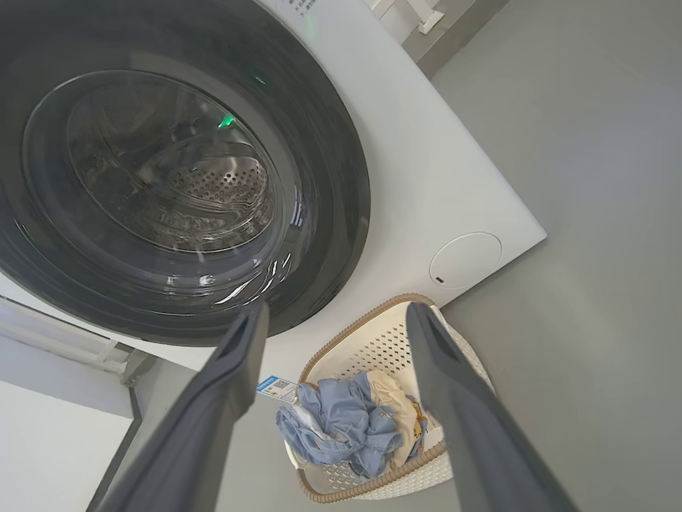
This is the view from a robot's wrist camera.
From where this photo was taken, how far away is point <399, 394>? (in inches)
Roughly 19.7 in.
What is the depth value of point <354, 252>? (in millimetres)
Roughly 419 mm.
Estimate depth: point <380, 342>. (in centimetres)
Roughly 54.8 cm.
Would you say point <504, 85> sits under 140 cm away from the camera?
Yes.
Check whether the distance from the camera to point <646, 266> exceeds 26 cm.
Yes.
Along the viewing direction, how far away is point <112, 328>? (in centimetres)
Roughly 48.1 cm.
